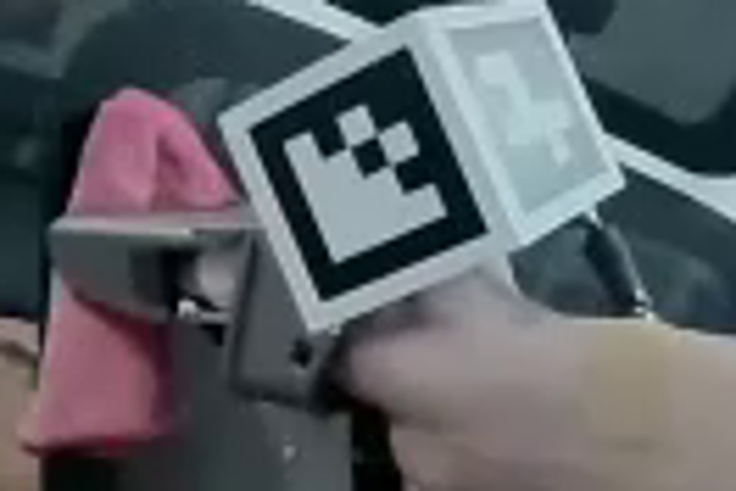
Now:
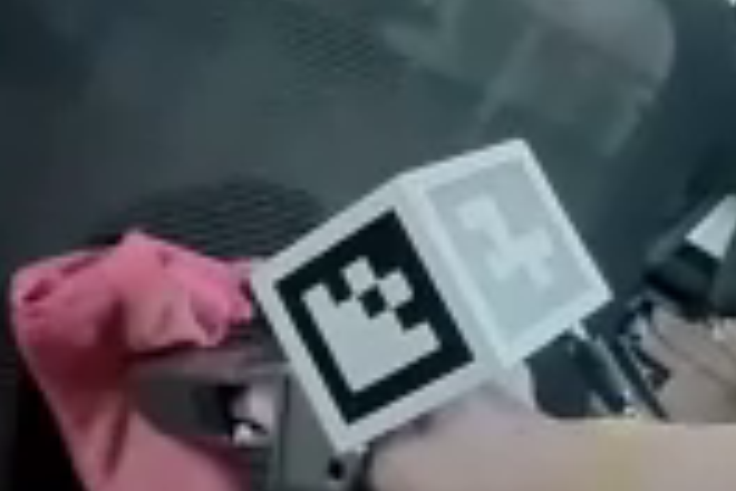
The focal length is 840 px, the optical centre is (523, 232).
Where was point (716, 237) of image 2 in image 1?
out of view
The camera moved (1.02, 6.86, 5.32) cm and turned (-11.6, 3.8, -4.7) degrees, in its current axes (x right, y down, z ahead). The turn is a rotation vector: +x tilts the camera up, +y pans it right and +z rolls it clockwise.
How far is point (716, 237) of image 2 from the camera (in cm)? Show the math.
Same point in image 1: out of view, so can't triangulate
Estimated depth: about 203.0 cm
